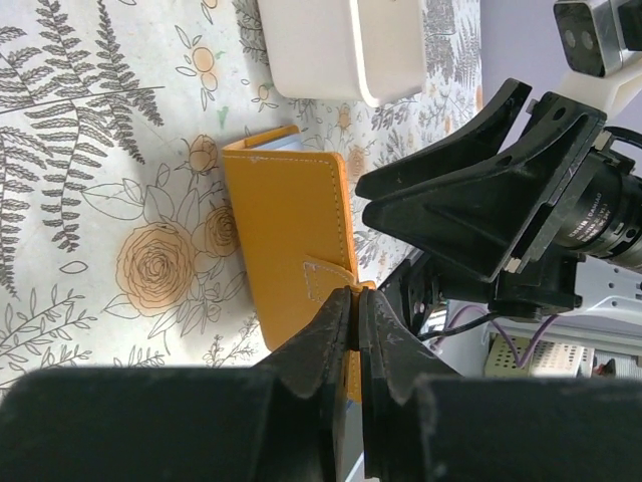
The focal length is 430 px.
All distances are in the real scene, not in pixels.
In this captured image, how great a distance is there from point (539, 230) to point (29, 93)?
0.23 meters

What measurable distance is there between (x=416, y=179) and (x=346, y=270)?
0.445ft

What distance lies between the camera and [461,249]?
23.6 centimetres

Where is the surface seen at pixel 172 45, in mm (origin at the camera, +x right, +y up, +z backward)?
(-64, 85, -195)

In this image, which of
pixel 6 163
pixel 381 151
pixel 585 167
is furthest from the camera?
pixel 381 151

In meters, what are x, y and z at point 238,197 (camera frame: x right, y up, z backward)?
(-0.035, 0.019, -0.191)

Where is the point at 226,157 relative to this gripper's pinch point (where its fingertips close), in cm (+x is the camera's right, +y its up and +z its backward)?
(-5.2, 5.6, -3.9)

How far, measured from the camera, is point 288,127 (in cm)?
26.3

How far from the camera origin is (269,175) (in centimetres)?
17.0

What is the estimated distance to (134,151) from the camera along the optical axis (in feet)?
0.60

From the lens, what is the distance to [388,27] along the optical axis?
0.28m

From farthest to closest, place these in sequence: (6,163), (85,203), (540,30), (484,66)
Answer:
(484,66), (540,30), (85,203), (6,163)

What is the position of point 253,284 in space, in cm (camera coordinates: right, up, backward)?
(-3.2, -2.1, -21.5)

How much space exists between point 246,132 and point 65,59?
0.09m

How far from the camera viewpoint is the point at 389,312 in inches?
4.53

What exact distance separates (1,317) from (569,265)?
0.44m

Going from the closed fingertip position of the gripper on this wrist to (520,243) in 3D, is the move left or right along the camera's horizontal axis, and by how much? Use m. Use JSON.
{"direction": "right", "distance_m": 0.099}

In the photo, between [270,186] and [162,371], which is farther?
[270,186]

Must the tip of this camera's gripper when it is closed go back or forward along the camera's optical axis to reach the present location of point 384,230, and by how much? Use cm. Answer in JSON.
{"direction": "forward", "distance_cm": 9.0}

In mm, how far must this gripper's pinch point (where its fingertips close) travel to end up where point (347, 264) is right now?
15

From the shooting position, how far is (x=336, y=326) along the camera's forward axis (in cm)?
10.4

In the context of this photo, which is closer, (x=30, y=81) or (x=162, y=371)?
(x=162, y=371)

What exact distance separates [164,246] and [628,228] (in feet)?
0.82

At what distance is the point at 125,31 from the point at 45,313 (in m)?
0.11

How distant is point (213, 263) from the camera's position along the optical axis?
0.22m

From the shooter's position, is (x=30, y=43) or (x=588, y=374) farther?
(x=588, y=374)

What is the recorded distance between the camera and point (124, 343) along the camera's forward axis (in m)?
0.18
